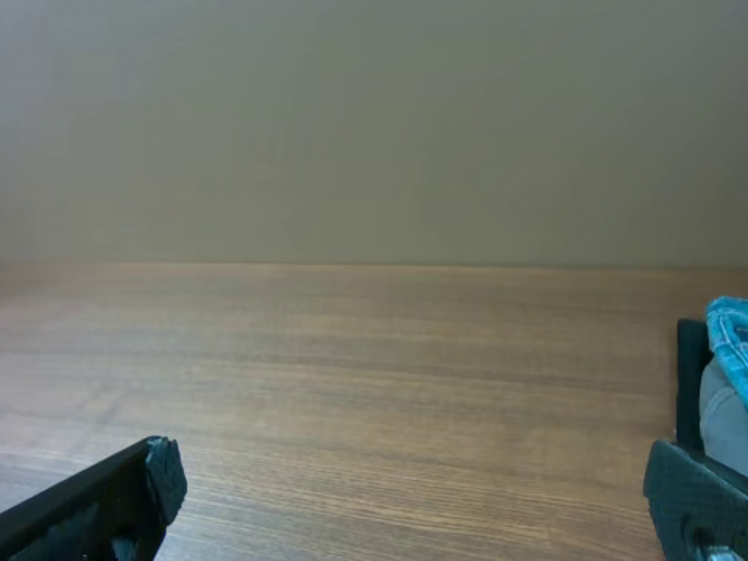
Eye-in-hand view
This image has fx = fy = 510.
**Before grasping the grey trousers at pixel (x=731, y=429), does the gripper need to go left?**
No

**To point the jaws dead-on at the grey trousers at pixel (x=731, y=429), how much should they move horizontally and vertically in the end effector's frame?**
Right 18.7 centimeters and down 13.3 centimeters

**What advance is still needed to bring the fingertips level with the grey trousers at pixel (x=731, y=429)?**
~16.3 centimeters

